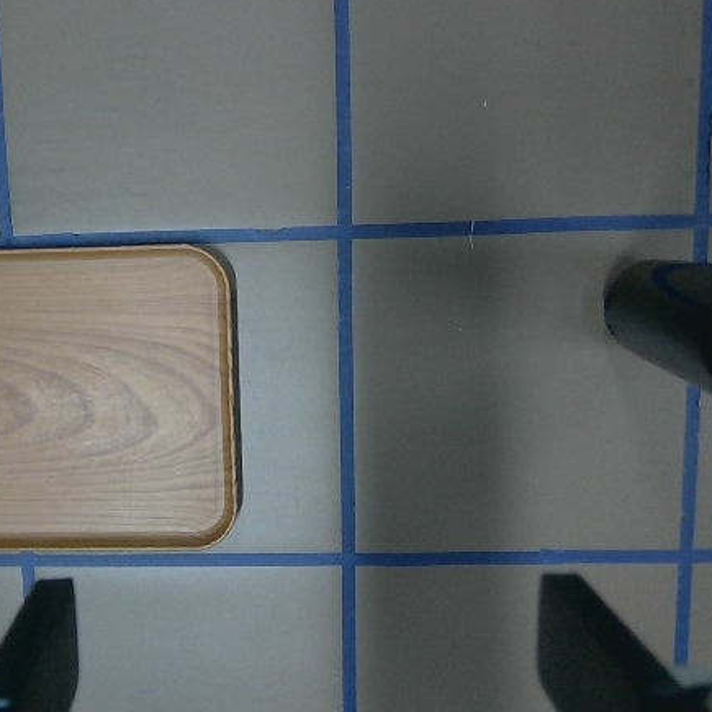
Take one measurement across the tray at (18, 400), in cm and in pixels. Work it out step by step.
True size ≈ 22.3 cm
Opposite edges: (19, 250), (28, 548)
Size in the image = sqrt((28 - 19)^2 + (548 - 250)^2) = 298 px
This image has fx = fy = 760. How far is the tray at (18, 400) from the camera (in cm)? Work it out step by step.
Distance from the camera = focal length * true size / size in the image = 760 * 22.3 / 298 = 56.9 cm
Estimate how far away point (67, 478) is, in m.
0.561
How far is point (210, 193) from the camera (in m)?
0.532
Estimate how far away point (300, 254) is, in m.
0.534
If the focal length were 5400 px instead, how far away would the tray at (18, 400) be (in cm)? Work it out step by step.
Distance from the camera = focal length * true size / size in the image = 5400 * 22.3 / 298 = 404.1 cm
